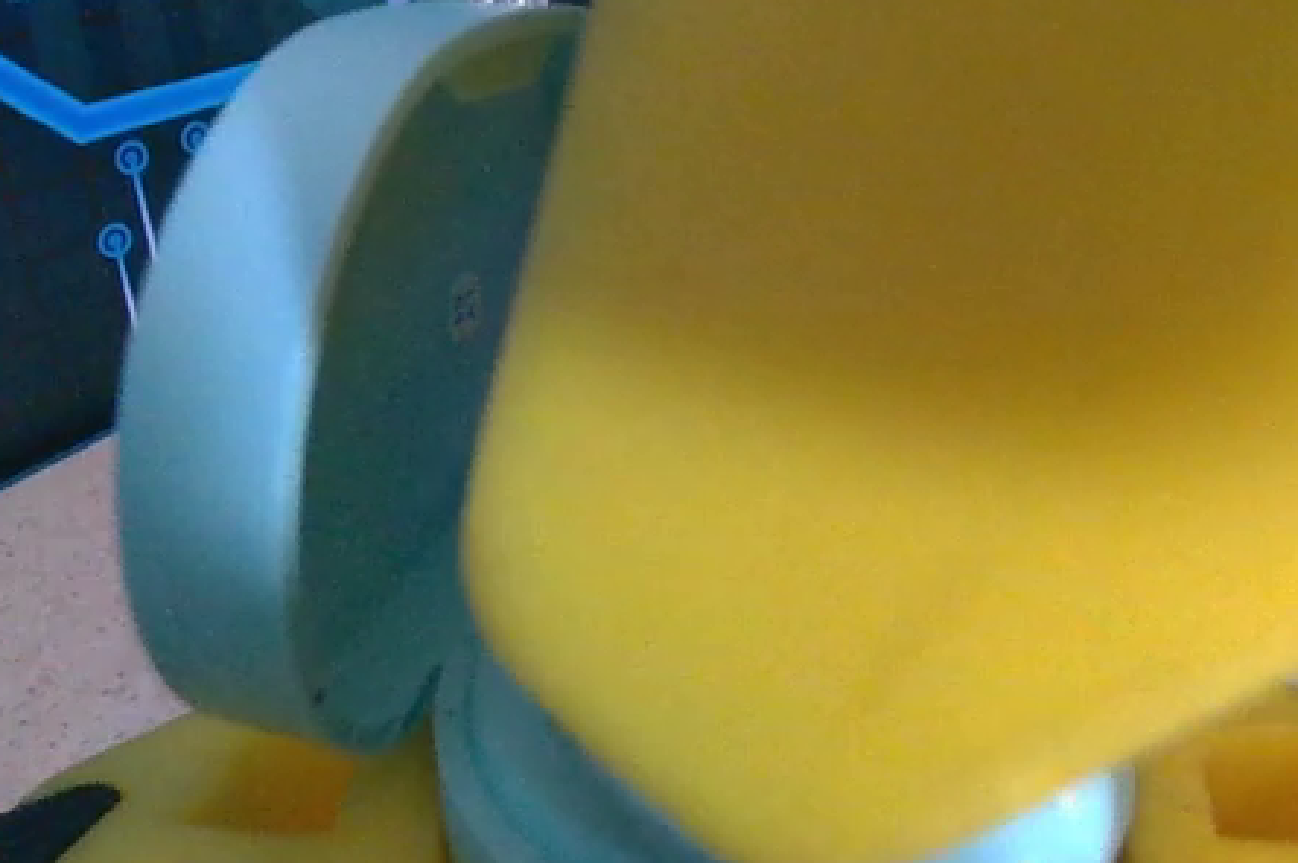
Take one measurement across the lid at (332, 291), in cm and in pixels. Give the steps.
True span: about 3.4 cm
Edge pixels: (247, 722), (389, 10)
Span in pixels = sqrt((389 - 247)^2 + (722 - 10)^2) = 726 px
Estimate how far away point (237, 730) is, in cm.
6.4
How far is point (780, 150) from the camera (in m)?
0.024
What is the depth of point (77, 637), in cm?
43.9
